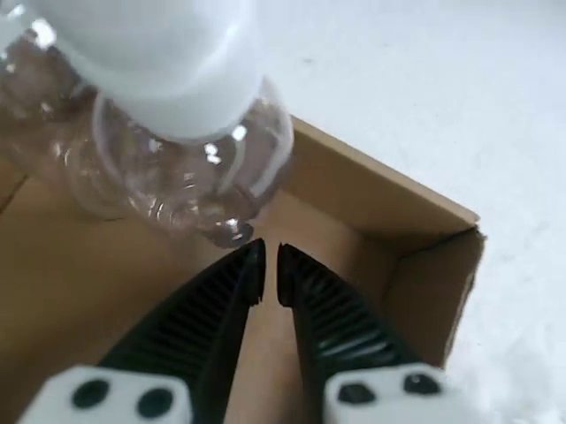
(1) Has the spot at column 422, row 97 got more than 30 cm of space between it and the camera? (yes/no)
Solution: no
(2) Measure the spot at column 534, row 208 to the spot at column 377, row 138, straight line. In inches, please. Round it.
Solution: 3 in
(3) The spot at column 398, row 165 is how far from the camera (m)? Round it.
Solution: 0.19 m
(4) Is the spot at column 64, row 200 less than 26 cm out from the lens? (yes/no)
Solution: yes
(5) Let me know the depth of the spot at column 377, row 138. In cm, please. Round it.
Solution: 20 cm
